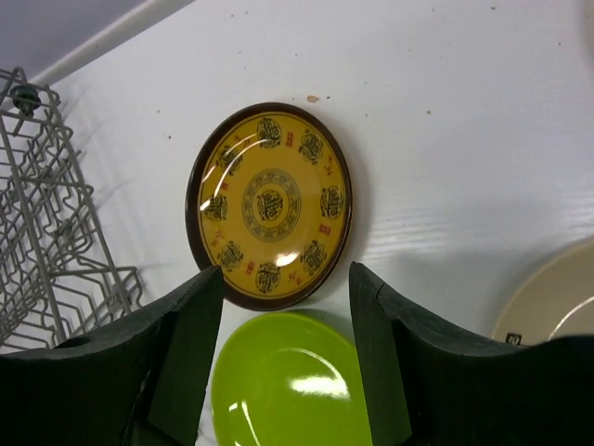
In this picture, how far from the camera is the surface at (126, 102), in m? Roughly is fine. 0.38m.
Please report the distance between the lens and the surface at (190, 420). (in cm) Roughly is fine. 10cm.
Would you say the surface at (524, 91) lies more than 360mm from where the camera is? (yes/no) No.
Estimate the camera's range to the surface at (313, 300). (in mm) 257mm.
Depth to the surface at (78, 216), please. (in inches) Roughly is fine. 17in.
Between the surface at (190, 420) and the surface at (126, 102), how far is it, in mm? 369mm.
